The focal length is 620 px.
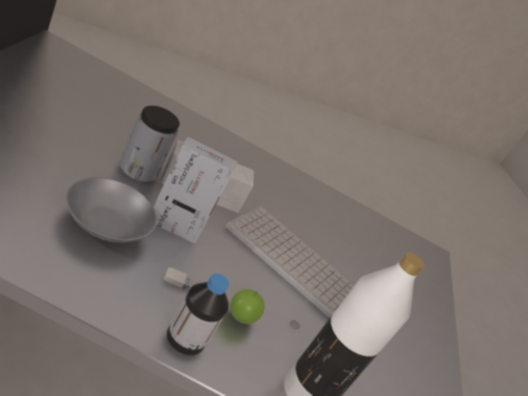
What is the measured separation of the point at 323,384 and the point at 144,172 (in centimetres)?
55.0

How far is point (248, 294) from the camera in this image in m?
1.042

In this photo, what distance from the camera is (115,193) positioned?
3.760ft

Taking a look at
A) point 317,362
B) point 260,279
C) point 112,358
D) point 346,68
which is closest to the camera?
point 317,362

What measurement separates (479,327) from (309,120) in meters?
1.469

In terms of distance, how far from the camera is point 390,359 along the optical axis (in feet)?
3.833

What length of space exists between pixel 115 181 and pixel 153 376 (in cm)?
73.7

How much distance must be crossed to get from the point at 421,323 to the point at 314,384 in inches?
17.49

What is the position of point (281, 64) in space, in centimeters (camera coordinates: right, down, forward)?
(10.2, -76.5, 354.8)

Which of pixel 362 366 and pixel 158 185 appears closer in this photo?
pixel 362 366

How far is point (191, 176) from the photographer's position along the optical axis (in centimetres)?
109.6

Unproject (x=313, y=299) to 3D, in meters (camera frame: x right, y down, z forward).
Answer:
(0.096, 0.194, 1.186)

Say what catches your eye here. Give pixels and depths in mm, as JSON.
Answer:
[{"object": "bottle", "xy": [355, 332], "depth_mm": 878}, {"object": "bowl", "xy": [110, 209], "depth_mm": 1130}]

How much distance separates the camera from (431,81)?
12.598 ft

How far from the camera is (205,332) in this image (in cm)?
92.7

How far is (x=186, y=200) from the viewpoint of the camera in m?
1.123

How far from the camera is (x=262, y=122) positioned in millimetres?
3199

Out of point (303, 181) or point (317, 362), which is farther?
point (303, 181)
